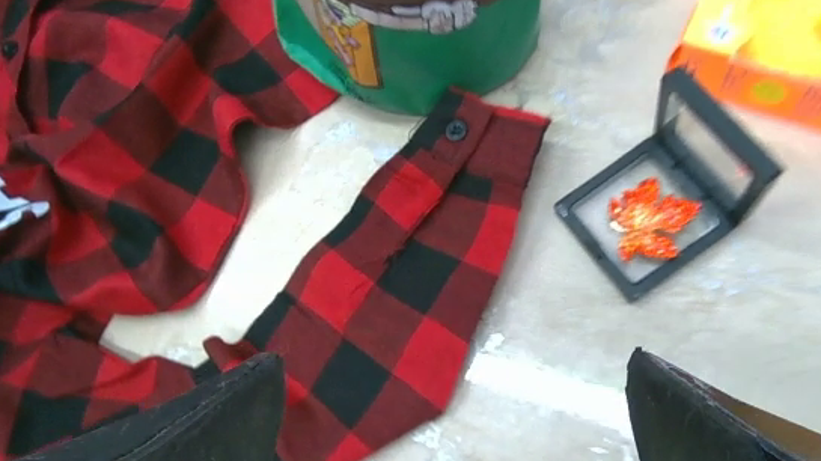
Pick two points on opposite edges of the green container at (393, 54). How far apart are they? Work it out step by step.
Actual span: about 16.3 cm
Edge pixels: (274, 11), (536, 34)
Apparent span = sqrt((536 - 274)^2 + (34 - 11)^2) = 263 px
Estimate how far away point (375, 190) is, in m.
0.348
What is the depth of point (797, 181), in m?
0.325
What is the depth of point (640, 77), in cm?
35.8
